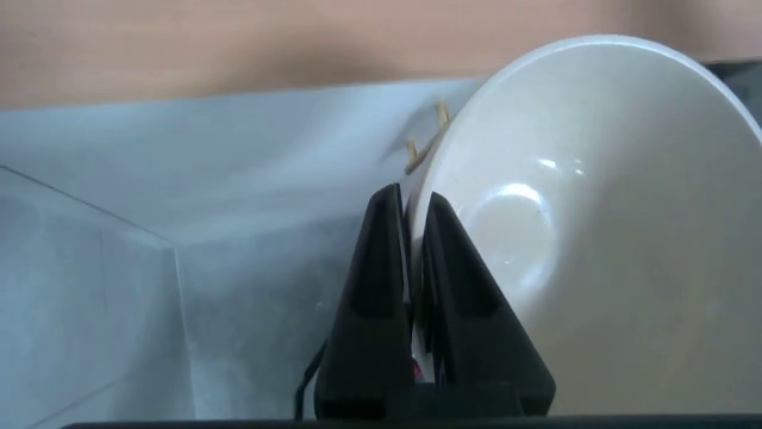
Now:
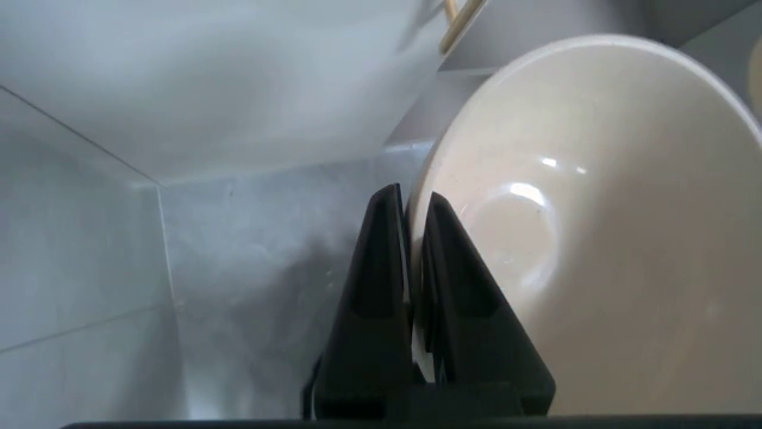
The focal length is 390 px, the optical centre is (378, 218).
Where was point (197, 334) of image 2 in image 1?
[206, 373]
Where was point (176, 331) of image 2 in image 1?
[188, 371]
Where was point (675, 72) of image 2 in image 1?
moved
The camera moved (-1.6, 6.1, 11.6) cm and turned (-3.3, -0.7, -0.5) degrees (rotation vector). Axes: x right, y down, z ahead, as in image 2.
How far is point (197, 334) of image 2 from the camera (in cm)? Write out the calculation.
In image 1: (206, 373)
Lens distortion: small
Without the rotation = (206, 373) rotated by (3.3, 0.7, 0.5) degrees = (214, 345)
Disparity in x = 214 - 197 = 17 px
Pixels from centre = 214 - 378 = -164 px
Depth = (focal length * move right - pixels from centre * move ahead) / disparity = (390 * (-1.6) - (-164) * 11.6) / 17 = (-624 - (-1902.4)) / 17 = 1278.4 / 17 = 75.2 cm
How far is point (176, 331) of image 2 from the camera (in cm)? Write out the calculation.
In image 1: (188, 371)
Lens distortion: small
Without the rotation = (188, 371) rotated by (3.3, 0.7, 0.5) degrees = (196, 343)
Disparity in x = 196 - 176 = 20 px
Pixels from centre = 196 - 378 = -182 px
Depth = (focal length * move right - pixels from centre * move ahead) / disparity = (390 * (-1.6) - (-182) * 11.6) / 20 = (-624 - (-2111.2)) / 20 = 1487.2 / 20 = 74.4 cm
